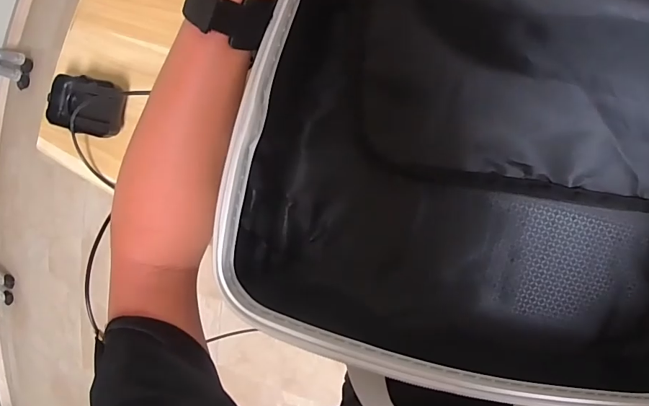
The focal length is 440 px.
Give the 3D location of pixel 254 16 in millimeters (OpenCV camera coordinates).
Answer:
(-46, -111, 252)

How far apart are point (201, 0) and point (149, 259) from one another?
17.7cm

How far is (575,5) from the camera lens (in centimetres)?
21.2

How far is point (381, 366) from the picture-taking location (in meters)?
0.25

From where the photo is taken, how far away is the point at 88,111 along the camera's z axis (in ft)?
1.23

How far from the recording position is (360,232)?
1.078 ft

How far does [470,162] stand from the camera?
0.30 m

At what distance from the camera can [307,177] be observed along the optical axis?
1.085 feet

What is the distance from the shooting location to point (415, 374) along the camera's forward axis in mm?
247

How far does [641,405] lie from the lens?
0.21 metres

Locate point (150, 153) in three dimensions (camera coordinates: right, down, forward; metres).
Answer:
(-0.120, -0.029, 0.286)

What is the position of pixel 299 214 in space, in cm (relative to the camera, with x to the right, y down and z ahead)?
(-1.9, 0.9, 33.7)

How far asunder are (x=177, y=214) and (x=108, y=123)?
14.3cm

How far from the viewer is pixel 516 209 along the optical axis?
0.949ft
